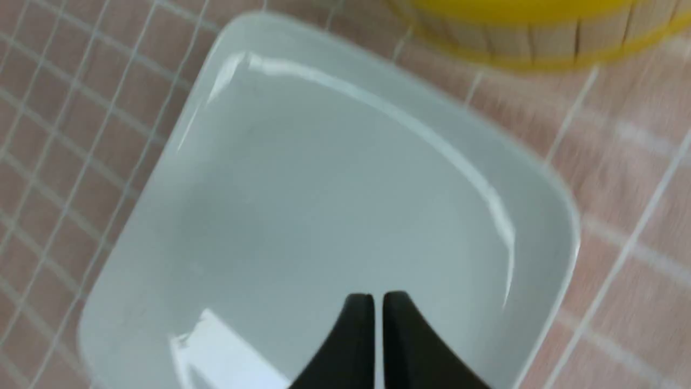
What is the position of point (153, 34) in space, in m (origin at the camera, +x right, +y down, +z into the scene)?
(-0.153, -0.127, 0.370)

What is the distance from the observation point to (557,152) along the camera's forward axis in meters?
0.244

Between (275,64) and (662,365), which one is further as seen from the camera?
(275,64)

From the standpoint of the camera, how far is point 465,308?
253mm

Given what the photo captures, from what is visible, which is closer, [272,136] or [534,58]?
[534,58]

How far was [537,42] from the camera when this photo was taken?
21.4cm

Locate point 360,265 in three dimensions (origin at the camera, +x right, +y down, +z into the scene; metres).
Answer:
(0.002, 0.036, 0.279)

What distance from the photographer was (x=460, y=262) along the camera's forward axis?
0.256 m

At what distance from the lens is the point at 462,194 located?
0.256 metres

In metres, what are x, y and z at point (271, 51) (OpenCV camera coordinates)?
(-0.053, -0.095, 0.307)

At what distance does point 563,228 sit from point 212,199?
0.214m

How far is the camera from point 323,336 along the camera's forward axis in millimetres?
284

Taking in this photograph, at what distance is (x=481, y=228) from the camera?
0.820 feet

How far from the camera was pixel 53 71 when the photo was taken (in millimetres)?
415

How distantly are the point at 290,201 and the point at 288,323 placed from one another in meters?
0.074

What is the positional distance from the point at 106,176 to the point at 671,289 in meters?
0.372

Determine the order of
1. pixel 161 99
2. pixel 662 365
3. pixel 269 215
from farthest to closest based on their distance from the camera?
1. pixel 161 99
2. pixel 269 215
3. pixel 662 365

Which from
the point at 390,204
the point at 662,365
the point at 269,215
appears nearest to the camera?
the point at 662,365

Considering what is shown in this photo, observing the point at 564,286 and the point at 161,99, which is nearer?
the point at 564,286

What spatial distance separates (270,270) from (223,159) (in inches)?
3.21

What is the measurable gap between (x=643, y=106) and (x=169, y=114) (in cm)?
29.8

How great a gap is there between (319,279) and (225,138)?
0.376 feet

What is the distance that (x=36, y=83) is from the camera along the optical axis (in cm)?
42.3
